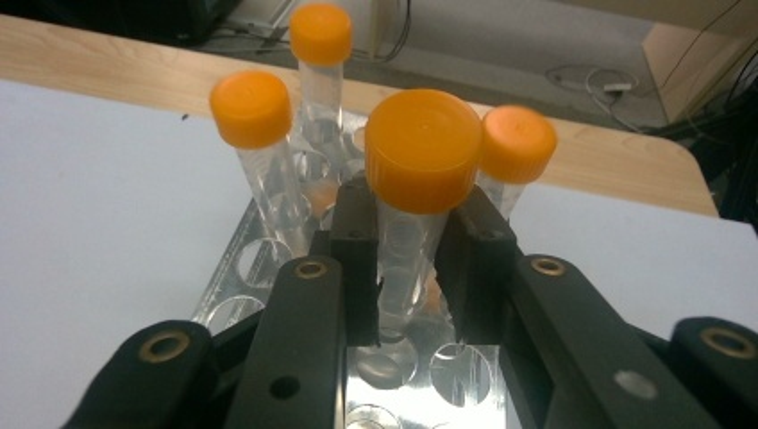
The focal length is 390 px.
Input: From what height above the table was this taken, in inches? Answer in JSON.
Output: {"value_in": 7.7}
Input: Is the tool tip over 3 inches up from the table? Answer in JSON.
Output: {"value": true}
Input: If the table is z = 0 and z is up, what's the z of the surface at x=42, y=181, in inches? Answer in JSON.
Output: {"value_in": 0.0}
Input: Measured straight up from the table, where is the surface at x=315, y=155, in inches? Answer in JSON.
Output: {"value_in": 2.9}
